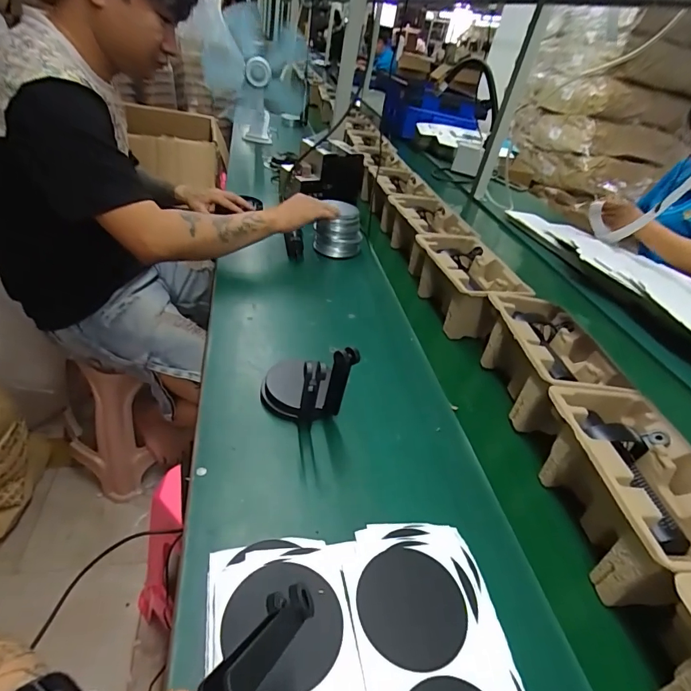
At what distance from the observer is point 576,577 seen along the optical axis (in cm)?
48.9

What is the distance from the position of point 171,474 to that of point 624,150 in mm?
2428

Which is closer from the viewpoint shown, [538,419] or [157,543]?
[538,419]

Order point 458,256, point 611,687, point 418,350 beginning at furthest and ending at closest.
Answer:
point 458,256, point 418,350, point 611,687

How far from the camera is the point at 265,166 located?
1.386 meters

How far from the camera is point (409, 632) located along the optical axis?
0.348 m

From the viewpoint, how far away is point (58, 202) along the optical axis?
67.4cm

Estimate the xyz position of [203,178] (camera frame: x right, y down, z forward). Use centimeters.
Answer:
(-43.1, -50.5, 128.5)

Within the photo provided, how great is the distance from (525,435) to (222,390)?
433 millimetres

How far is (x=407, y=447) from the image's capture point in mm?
551

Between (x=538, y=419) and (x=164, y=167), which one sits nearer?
(x=538, y=419)

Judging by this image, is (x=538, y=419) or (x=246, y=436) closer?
(x=246, y=436)

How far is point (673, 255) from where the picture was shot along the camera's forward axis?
118.1 cm

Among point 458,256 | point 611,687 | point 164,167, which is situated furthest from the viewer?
point 164,167

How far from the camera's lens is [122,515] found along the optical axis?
1134 mm

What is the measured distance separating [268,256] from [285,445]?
1.509 feet

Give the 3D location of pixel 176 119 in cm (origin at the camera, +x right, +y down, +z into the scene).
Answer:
(-55.1, -73.8, 138.7)

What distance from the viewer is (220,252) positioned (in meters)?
0.783

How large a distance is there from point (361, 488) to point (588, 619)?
0.278 m

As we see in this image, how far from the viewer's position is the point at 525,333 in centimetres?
61.6

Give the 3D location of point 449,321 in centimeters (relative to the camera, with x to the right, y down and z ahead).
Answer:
(18.7, -4.4, 76.5)

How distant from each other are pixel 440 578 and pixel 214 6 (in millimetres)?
2866

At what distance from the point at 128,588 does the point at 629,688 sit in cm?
102.9
